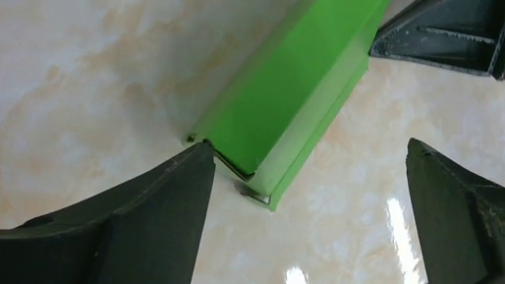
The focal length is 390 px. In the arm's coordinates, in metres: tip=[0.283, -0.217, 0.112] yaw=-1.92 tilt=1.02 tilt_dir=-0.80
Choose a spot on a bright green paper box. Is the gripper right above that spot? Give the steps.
Bright green paper box: pixel (282, 101)
Spot straight below the gripper: (278, 145)
Error right in the picture ≈ 0.003 m
Error up in the picture ≈ 0.019 m
Picture right, in the arm's axes = (cos(yaw), sin(yaw)) = (cos(-1.92), sin(-1.92)) = (-0.342, -0.940)
Picture up, in the arm's axes = (-sin(yaw), cos(yaw)) = (0.940, -0.342)
Move = error right * picture right + error up * picture up = 0.003 * (-0.342, -0.940) + 0.019 * (0.940, -0.342) = (0.017, -0.009) m
Target = tip + move = (0.283, -0.217) + (0.017, -0.009) = (0.300, -0.226) m
Distance to move = sqrt(0.017^2 + (-0.009)^2) = 0.019 m
Lined up (within 0.02 m)? 0.019 < 0.02, so yes
